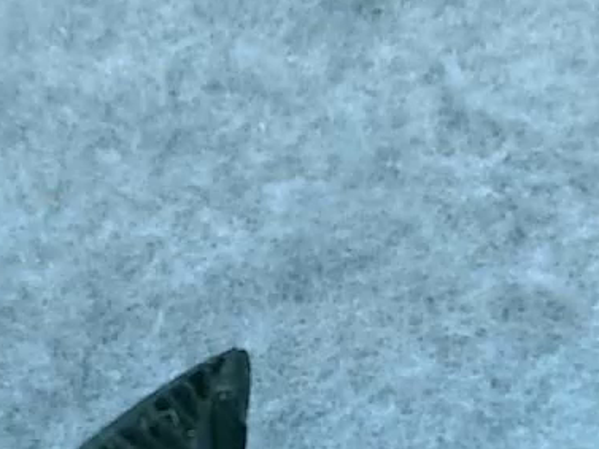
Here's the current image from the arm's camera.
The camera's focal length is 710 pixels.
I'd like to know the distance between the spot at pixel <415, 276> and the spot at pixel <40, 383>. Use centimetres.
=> 7.4 cm
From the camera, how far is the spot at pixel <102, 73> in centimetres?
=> 14.4 cm
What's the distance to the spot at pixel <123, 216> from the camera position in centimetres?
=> 13.9 cm
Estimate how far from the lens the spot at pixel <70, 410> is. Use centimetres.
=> 13.4 cm
